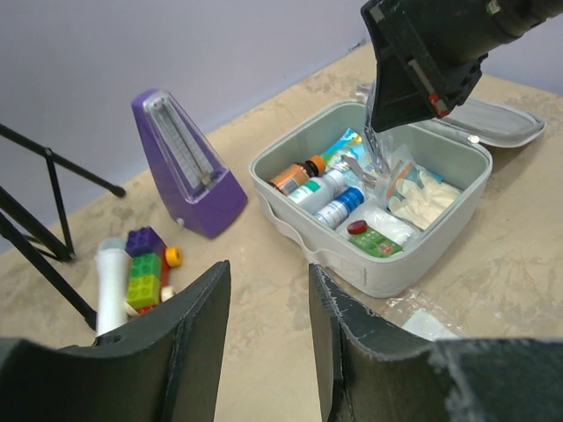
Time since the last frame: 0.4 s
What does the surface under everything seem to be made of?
Light wood or a wood-look material
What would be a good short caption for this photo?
A robot gripper at work over a box of small supplies.
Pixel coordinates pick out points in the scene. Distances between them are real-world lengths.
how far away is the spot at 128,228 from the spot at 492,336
52.0 cm
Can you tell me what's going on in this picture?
A black gripper reaches into an open pale box of bottles and packets on a light wooden surface, with a purple metronome-like object and some colorful blocks nearby.
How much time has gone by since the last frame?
0.4 s
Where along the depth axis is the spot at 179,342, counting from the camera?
7.4 cm
